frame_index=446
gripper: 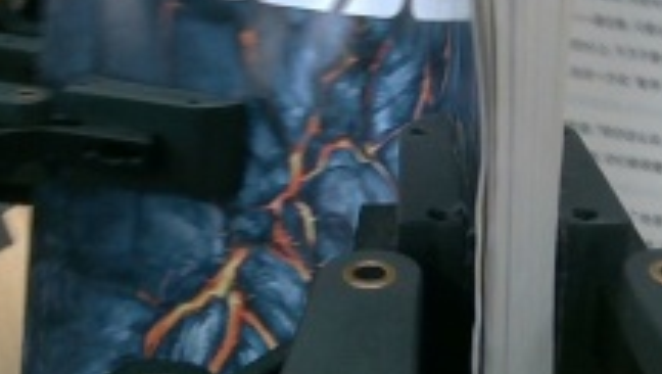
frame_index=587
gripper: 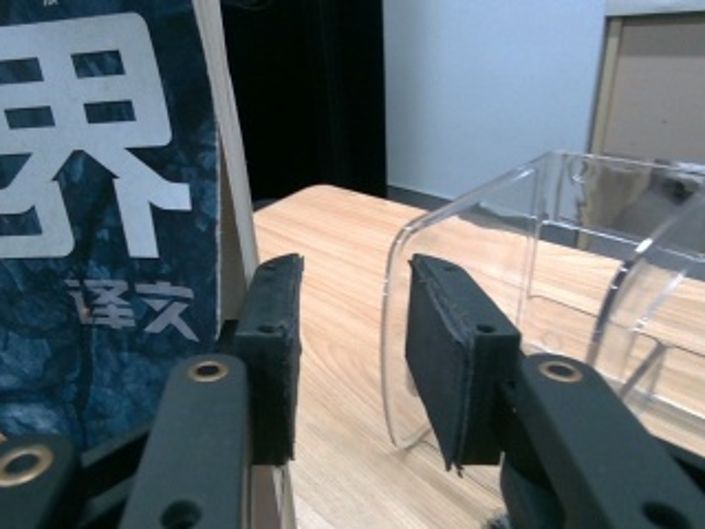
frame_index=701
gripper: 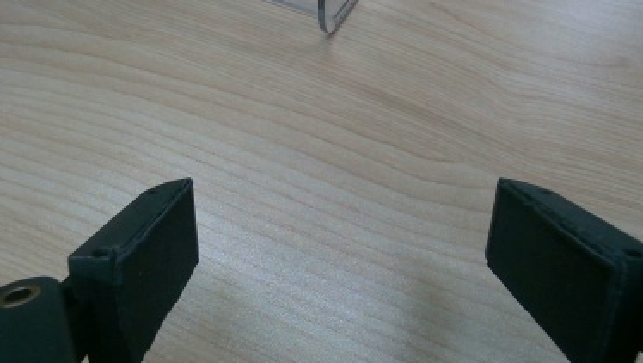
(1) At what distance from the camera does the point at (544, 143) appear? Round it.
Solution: 6 inches from the camera.
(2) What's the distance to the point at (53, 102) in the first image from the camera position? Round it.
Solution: Approximately 6 inches.
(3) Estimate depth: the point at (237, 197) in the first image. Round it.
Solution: The camera is 6 inches from the point at (237, 197) in the first image.
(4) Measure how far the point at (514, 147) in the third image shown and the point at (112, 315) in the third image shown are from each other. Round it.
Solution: Looks like 6 inches.
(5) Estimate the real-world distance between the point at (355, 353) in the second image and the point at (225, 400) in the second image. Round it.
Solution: I'd say 12 inches.
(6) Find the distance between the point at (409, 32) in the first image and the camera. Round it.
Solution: About 6 inches from the camera.
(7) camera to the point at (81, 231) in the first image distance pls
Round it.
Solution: I'd say 7 inches.
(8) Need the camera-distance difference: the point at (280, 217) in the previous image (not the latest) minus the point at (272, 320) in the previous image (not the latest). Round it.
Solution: Around 20 inches deeper.
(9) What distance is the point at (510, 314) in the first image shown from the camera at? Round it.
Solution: Approximately 3 inches.
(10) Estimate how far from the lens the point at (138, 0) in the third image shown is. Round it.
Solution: I'd say 7 inches.
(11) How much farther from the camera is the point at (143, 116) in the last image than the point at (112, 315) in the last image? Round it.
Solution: 3 inches more distance.
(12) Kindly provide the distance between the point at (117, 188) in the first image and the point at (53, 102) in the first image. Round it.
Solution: I'd say 1 inch.
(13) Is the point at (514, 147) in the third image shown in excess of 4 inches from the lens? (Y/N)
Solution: Y
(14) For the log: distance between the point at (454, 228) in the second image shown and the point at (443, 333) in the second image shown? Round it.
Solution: approx 6 inches
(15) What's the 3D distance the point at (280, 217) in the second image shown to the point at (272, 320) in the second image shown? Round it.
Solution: Around 20 inches, point to point.
